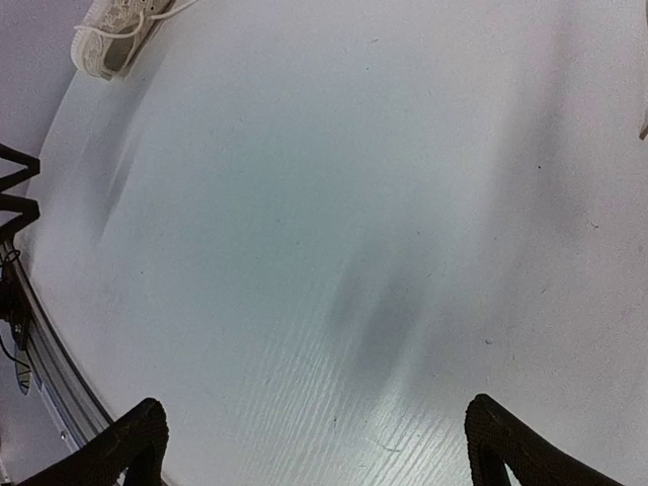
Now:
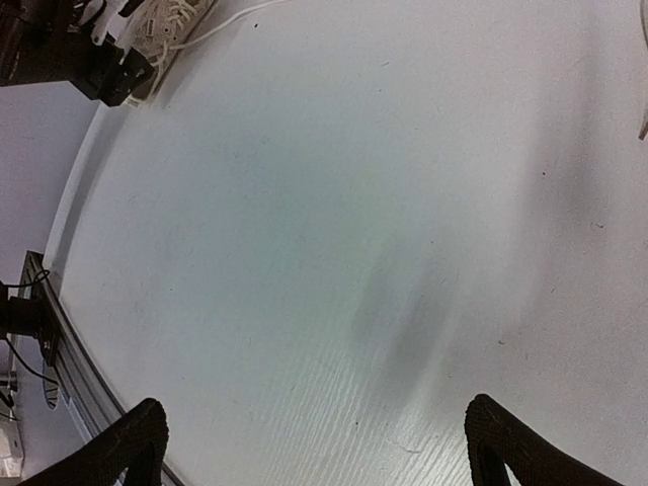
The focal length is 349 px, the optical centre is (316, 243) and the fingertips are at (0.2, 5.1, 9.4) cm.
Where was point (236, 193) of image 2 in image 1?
[211, 172]
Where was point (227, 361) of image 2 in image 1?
[200, 351]
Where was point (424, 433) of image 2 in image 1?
[405, 432]
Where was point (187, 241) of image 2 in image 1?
[159, 222]
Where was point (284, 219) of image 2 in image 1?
[260, 201]
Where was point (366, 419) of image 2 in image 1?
[344, 416]
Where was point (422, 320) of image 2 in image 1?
[405, 314]
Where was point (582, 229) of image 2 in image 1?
[576, 228]
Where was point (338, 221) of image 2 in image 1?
[318, 206]
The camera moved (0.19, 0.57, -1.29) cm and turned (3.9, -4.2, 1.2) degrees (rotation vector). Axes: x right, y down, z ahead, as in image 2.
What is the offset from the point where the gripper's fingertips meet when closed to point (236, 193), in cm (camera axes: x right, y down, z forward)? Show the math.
Same point in image 1: (211, 172)
Lens distortion: small
Without the rotation = (211, 172) rotated by (-3.9, 4.2, -1.2) degrees = (238, 199)
Parallax in y = 199 − 193 = 6 px, too small to triangulate
Estimated depth ≈ 27.4 cm
Right of the camera ≈ -6.4 cm
Down from the camera ≈ -4.1 cm
From the fingertips = (right, down, depth) − fingertips = (-6.4, -4.1, 27.4) − (0.2, 5.1, 9.4) = (-6.6, -9.2, 18.0) cm
Between the fingers? no
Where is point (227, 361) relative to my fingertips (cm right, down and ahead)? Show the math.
Same point in image 1: (200, 351)
Lens distortion: small
Without the rotation = (200, 351) rotated by (-3.9, 4.2, -1.2) degrees = (228, 377)
Parallax in y = 377 − 361 = 16 px
Pixels from centre = 377 − 243 = 134 px
Depth = (focal length × move down − pixels from centre × move ahead) / parallax = (349 × 0.57 − 134 × (-1.29)) / 16 = (198.93 − (-172.86)) / 16 = 371.79 / 16 = 23.2 cm
Right of the camera ≈ -6.3 cm
Down from the camera ≈ 8.4 cm
From the fingertips = (right, down, depth) − fingertips = (-6.3, 8.4, 23.2) − (0.2, 5.1, 9.4) = (-6.5, 3.3, 13.8) cm
Between the fingers? no
